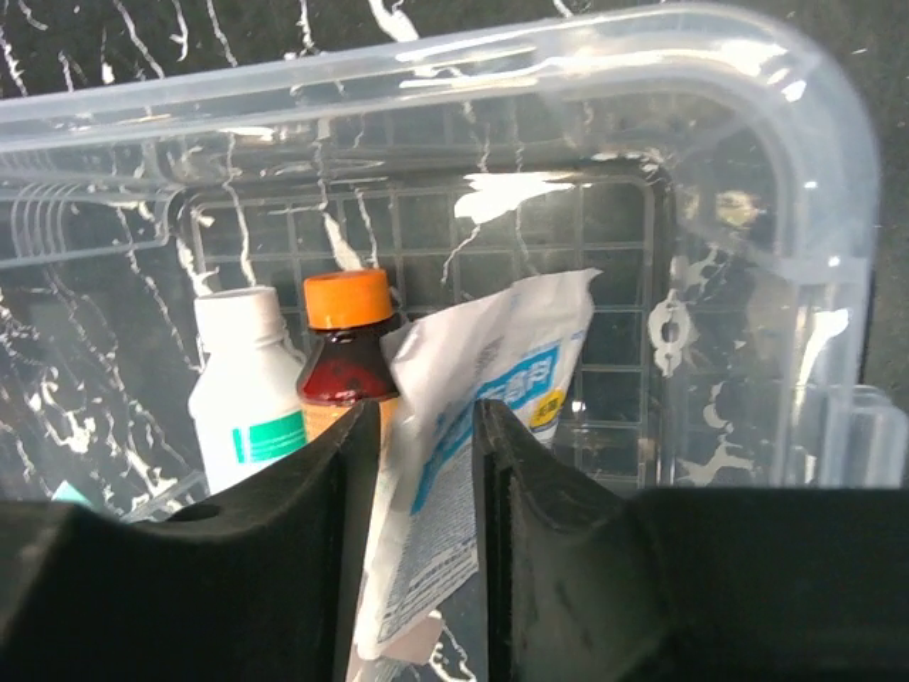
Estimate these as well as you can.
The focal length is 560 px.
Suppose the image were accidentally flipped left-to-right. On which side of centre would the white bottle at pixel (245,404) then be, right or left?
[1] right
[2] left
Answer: [1]
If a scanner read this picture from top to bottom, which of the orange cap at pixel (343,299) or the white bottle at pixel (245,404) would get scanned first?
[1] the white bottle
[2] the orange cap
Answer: [2]
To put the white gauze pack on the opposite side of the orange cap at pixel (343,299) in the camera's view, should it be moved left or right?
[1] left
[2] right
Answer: [1]
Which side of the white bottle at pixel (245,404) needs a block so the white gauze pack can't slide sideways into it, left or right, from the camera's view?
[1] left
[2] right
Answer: [2]
